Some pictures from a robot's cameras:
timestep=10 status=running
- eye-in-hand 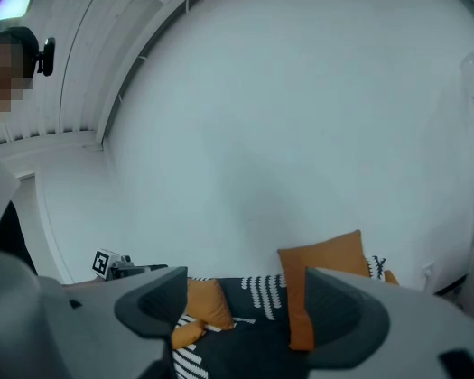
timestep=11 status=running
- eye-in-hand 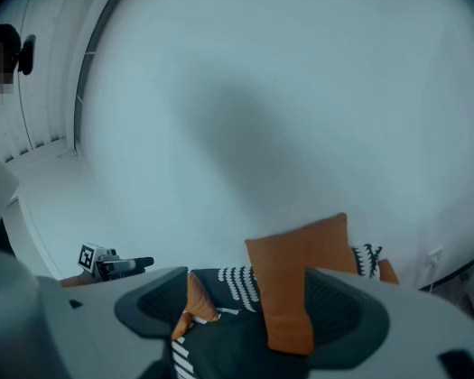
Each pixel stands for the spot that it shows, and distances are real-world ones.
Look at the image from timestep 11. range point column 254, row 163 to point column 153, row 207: 72.4 centimeters.
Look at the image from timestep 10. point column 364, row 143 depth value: 39.3 centimeters.
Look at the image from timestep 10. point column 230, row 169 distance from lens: 68.8 centimeters.
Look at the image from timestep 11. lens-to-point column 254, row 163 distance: 42.7 centimeters.
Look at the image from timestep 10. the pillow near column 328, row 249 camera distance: 46.4 centimeters.
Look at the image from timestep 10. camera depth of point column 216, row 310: 68.7 centimeters.
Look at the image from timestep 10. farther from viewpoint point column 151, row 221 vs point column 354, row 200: Point column 151, row 221.
